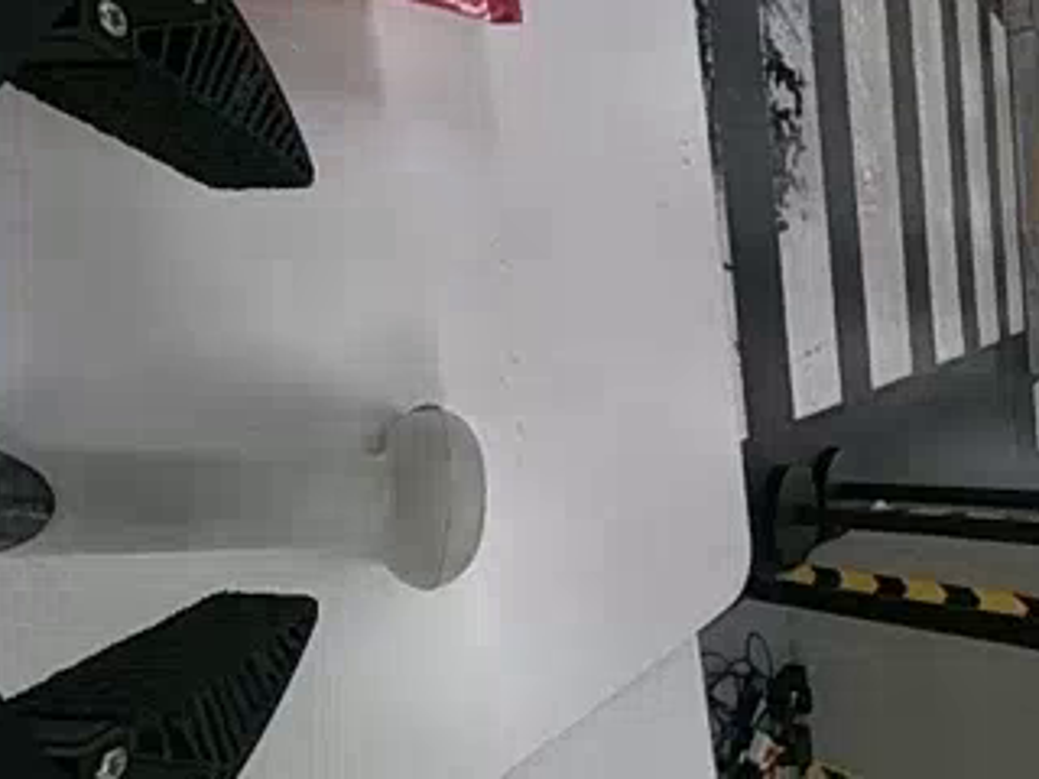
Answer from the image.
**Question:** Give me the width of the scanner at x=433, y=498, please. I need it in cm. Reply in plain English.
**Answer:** About 3 centimeters across.

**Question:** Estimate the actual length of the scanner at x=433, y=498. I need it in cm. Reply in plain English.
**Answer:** Around 6 centimeters, longest side.

